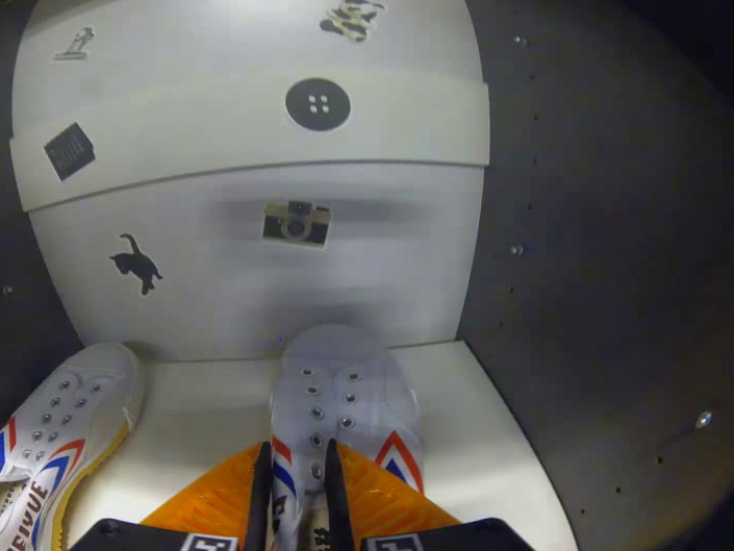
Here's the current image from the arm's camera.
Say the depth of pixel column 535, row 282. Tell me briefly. 0.200 metres or so.
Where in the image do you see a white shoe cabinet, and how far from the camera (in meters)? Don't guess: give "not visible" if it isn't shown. column 255, row 134, 0.201 metres
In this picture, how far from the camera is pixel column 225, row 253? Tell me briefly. Estimated at 0.239 metres.
